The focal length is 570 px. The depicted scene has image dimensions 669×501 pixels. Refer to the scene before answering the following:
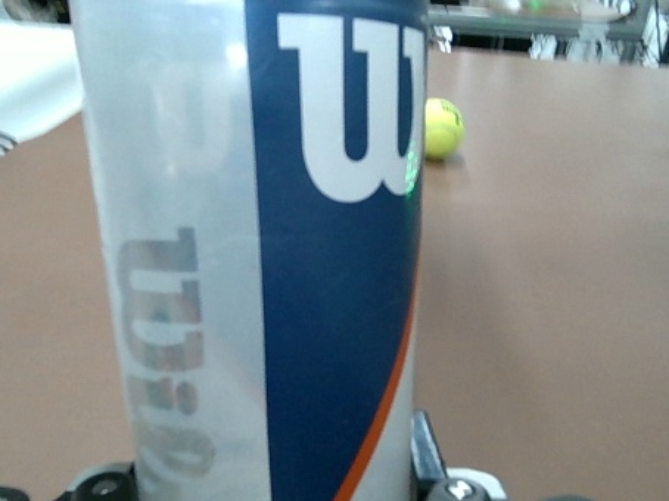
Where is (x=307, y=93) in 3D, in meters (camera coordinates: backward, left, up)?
(-0.081, 0.004, 0.022)

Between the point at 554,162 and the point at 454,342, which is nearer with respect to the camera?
the point at 454,342

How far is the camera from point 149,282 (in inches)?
3.43

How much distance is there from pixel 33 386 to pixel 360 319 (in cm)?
33.7

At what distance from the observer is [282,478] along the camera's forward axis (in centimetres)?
9.4

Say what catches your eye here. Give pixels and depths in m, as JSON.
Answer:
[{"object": "can", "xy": [257, 252], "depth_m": 0.084}]

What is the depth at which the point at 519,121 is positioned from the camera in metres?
0.854

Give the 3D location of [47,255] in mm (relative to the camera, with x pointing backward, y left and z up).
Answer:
(-486, 246, -4)

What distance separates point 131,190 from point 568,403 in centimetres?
35.3

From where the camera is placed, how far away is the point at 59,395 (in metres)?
0.353

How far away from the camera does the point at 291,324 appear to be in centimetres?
8.8

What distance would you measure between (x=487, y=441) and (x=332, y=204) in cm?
29.4

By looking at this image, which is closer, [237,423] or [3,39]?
[237,423]

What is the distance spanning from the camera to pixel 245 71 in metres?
0.078

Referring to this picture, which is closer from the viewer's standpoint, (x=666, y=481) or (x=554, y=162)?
(x=666, y=481)

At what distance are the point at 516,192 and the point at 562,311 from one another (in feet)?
0.729

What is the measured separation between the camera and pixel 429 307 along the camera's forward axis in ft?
1.481

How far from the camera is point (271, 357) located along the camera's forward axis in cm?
8.8
